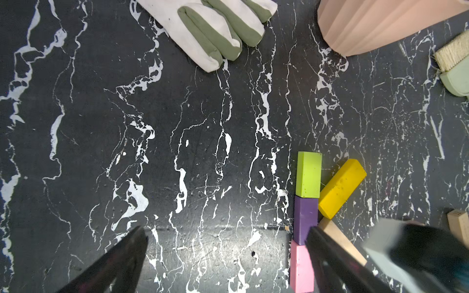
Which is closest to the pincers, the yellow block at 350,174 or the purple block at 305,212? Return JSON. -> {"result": "purple block"}
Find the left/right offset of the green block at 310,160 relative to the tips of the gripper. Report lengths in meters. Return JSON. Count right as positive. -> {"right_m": 0.115}
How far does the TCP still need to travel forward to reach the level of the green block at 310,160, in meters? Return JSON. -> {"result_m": 0.136}
